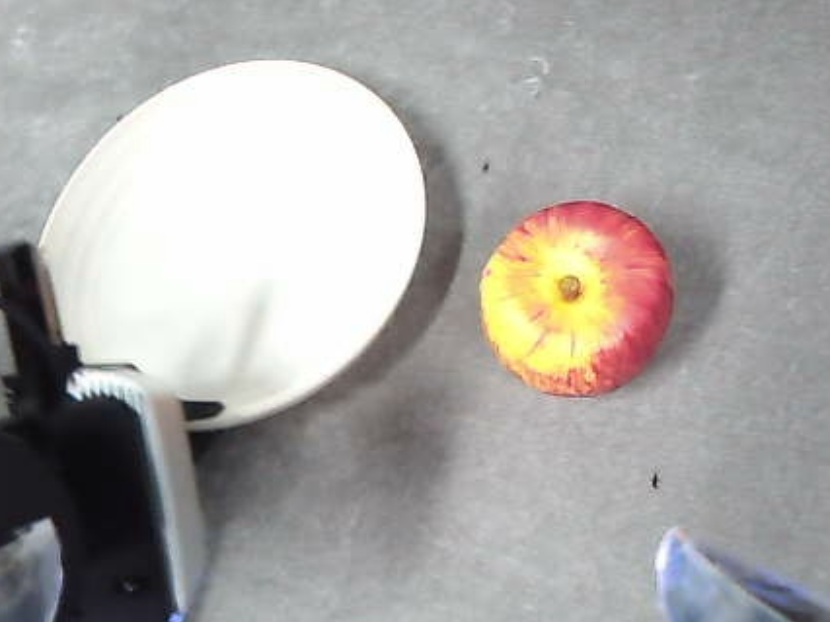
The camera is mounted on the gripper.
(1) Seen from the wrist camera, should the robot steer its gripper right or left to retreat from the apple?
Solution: left
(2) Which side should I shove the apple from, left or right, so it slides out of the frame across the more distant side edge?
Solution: right
